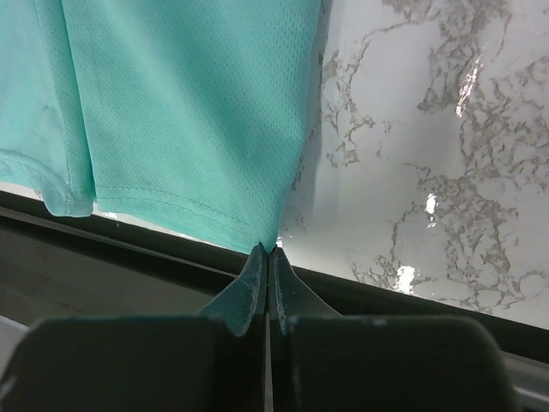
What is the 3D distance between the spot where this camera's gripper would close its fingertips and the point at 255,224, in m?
0.015

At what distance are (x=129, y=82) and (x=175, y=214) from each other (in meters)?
0.063

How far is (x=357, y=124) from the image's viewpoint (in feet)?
0.404

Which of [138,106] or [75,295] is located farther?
[75,295]

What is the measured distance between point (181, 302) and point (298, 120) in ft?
0.474

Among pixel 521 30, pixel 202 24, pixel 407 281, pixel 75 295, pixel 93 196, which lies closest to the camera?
pixel 521 30

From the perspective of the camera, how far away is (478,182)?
117 millimetres

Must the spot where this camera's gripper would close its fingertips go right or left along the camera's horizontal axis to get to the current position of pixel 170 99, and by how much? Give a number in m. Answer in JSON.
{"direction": "left", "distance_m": 0.040}

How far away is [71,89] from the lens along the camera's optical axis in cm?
15.9

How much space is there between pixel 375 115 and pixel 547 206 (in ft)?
0.216

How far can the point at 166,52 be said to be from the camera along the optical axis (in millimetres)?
128

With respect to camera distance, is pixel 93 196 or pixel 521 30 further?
pixel 93 196

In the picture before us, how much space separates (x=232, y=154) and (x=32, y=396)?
0.367 feet

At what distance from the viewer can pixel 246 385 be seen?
0.058m

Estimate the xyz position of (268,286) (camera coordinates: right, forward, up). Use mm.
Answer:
(-1, 99, -23)

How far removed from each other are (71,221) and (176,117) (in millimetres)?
132

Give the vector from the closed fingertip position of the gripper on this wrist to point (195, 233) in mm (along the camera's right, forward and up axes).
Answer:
(-37, 19, 7)

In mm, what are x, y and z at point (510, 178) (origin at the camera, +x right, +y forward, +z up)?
(81, 113, 9)

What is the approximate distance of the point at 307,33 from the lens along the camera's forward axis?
111mm

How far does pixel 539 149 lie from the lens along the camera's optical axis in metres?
0.106

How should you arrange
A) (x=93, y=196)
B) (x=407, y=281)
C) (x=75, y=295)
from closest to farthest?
(x=407, y=281) → (x=93, y=196) → (x=75, y=295)

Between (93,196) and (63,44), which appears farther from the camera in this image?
(93,196)

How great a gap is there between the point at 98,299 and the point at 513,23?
27.7 cm

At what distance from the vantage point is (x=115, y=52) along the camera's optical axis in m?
0.141

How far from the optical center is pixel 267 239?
14.3 centimetres

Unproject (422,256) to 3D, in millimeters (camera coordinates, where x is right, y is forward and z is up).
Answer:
(62, 139, -20)

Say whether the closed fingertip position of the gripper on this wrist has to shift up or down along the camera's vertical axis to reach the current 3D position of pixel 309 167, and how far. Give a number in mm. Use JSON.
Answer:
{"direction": "up", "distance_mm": 37}
